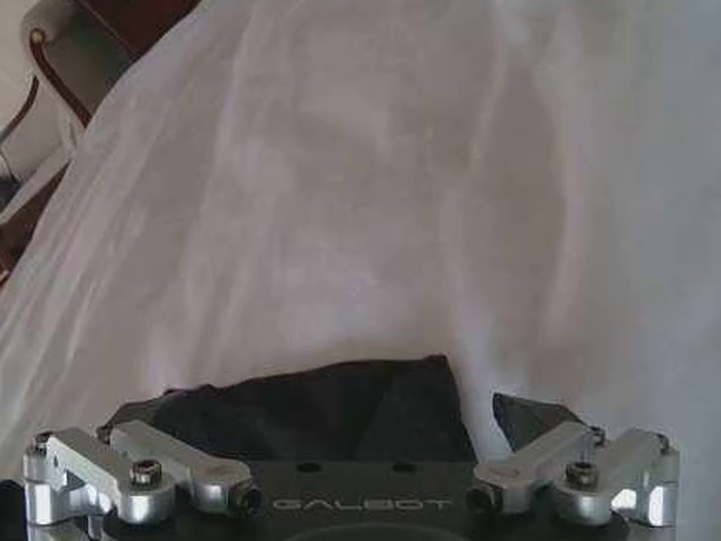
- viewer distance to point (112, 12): 104.2 inches
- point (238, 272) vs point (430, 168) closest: point (430, 168)
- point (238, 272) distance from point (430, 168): 5.4 inches
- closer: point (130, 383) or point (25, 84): point (130, 383)
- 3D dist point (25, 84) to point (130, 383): 137.2 inches
